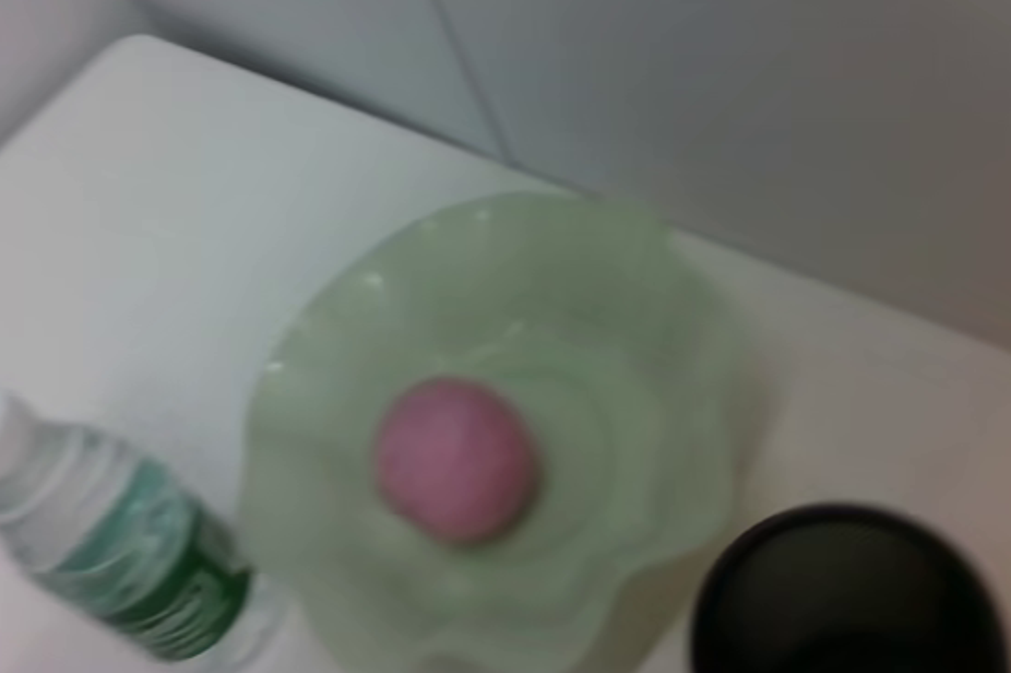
> Which side of the image centre has room free of the bottle at (98, 524), left or right?
Right
> Splitting the photo down the middle, which half would be safe to throw away if the bottle at (98, 524) is needed, left or right?
Right
